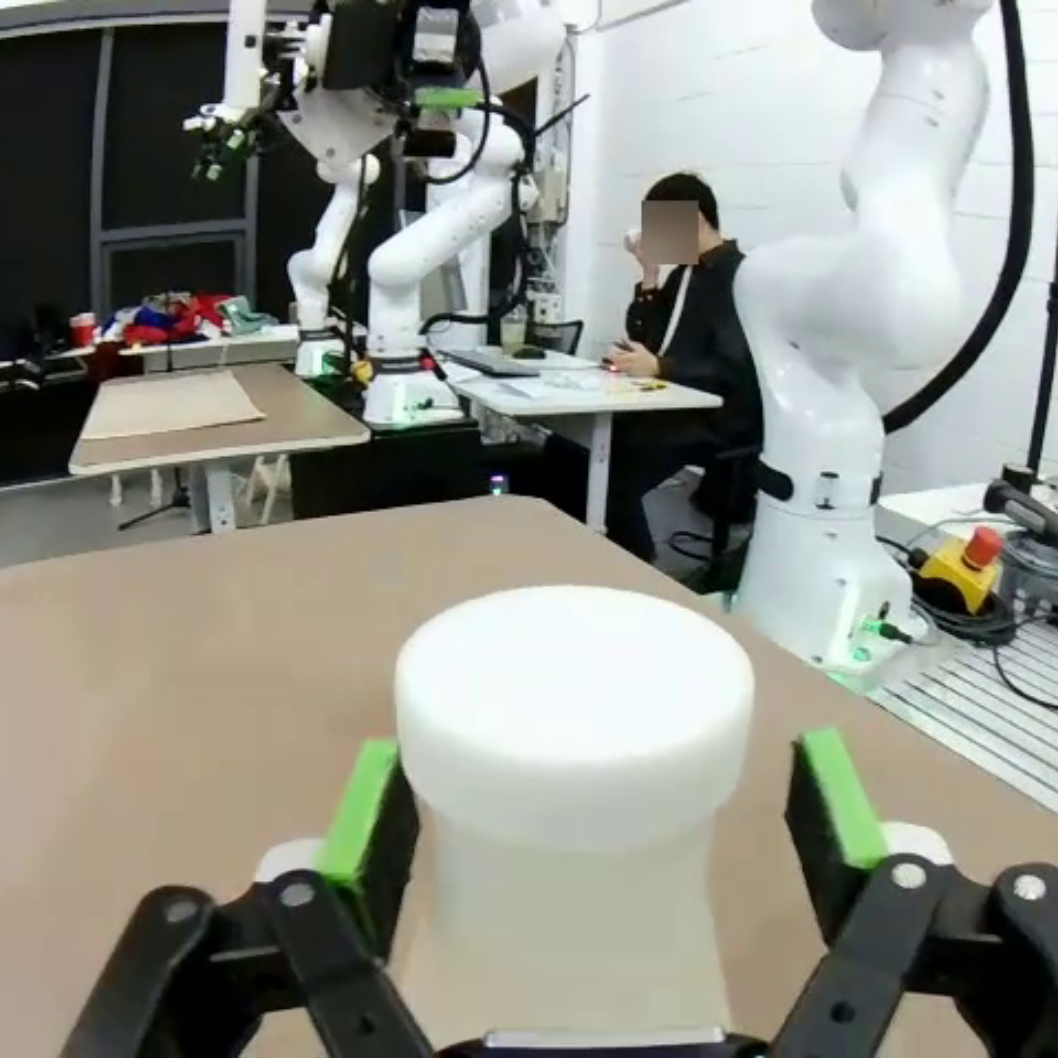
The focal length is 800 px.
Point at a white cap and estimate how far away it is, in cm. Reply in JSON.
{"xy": [576, 717], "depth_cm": 9.5}
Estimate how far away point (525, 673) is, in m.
0.104
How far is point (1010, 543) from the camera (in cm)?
91.2
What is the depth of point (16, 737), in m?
0.333
